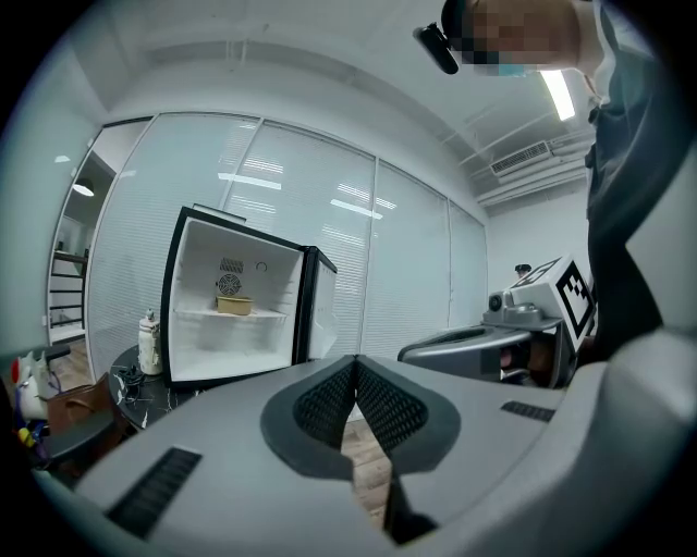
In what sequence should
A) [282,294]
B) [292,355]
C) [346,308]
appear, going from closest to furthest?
[292,355] → [282,294] → [346,308]

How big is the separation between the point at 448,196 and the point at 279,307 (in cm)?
235.7

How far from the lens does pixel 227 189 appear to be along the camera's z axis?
2.881ft

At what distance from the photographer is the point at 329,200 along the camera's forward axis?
1.19m

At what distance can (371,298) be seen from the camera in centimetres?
128.1

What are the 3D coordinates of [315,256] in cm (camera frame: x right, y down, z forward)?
(-13.1, -7.7, 58.7)

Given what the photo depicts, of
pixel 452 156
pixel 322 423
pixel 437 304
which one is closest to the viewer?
pixel 322 423

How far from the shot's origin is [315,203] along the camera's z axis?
3.756 feet

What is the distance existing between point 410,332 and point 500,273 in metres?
2.09

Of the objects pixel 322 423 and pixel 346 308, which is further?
pixel 346 308

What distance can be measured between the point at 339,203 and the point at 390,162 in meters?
0.83

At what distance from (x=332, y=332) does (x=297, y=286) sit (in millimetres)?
392

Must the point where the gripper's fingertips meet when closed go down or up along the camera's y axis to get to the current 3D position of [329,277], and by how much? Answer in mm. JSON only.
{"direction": "up", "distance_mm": 50}

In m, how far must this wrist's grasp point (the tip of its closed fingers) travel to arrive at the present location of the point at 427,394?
0.06

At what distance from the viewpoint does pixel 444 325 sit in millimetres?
1661

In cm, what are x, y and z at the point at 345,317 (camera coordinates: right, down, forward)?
(-4.0, 29.2, 117.8)

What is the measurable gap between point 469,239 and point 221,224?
2.68m

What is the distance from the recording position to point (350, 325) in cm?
118.8

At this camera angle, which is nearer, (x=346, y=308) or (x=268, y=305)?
(x=268, y=305)

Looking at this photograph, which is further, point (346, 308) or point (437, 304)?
point (437, 304)

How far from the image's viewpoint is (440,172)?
1879 millimetres

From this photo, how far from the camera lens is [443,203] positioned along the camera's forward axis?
1.83 metres

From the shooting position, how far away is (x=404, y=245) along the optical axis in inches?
58.01

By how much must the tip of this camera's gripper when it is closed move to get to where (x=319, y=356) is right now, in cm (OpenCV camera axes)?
(-12.7, 24.6, 46.9)

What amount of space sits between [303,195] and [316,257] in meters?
0.78

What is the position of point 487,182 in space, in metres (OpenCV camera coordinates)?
(2.465, -1.730, 2.223)

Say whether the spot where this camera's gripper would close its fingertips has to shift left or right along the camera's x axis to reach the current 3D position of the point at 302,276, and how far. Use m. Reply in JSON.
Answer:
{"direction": "left", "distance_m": 0.187}
